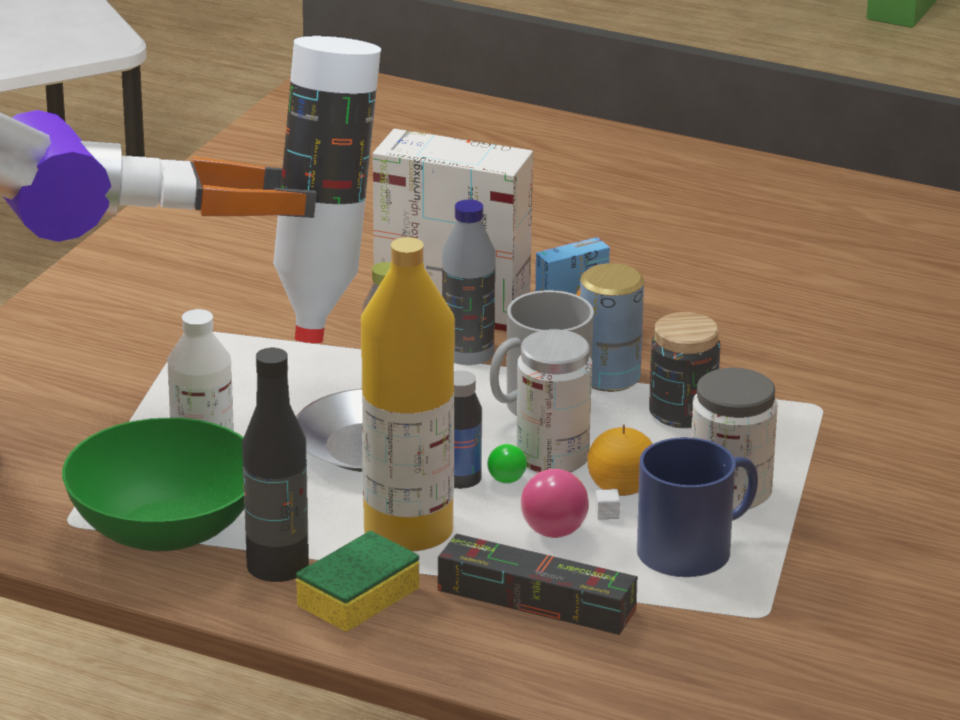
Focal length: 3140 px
The distance from the ball seen at (554,503) to the jar seen at (554,400) is 0.4 feet.
The estimated depth of the ball seen at (554,503) from the camera is 9.9 feet.
The camera depth at the box seen at (537,583) is 9.6 feet.
Seen from the camera, the bottle seen at (200,373) lies at a depth of 10.2 feet.
